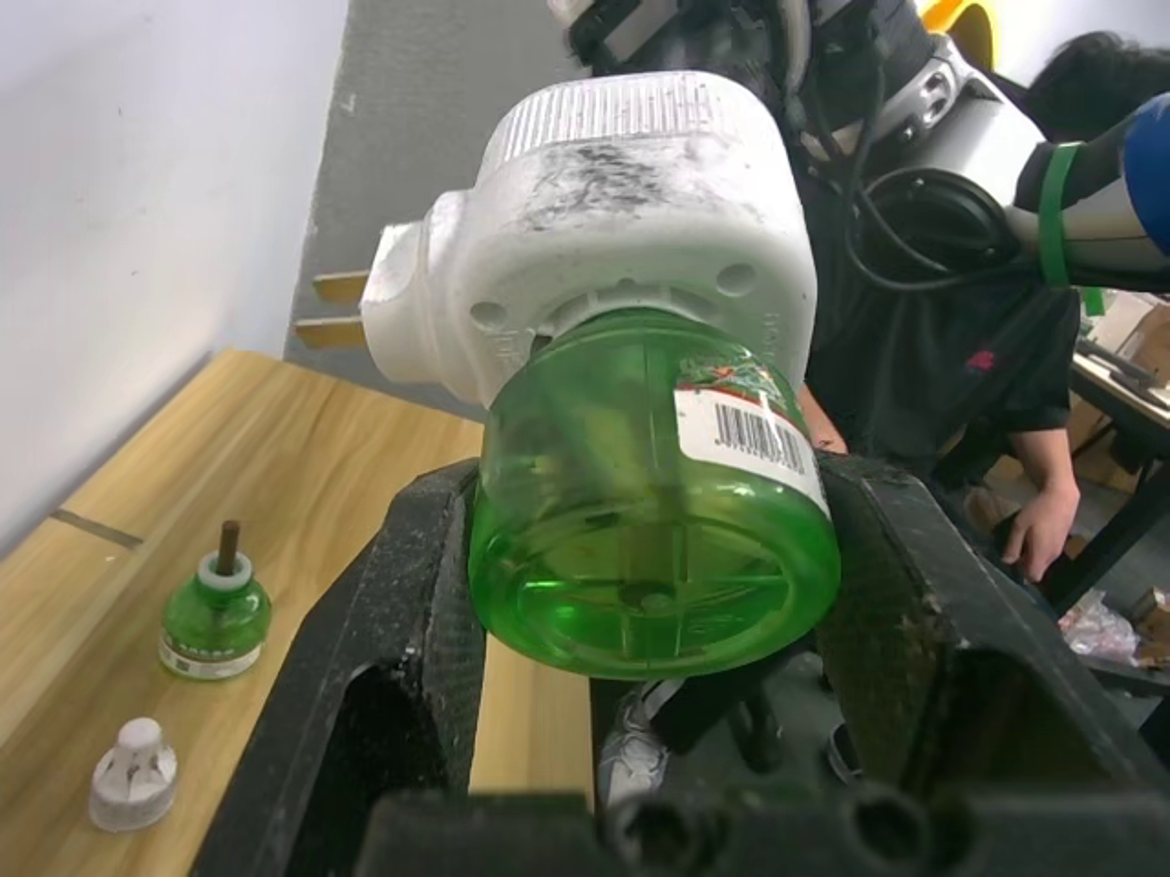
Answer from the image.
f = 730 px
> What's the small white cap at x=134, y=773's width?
Approximately 2.6 cm.
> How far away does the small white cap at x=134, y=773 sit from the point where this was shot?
It's 24.2 cm away.
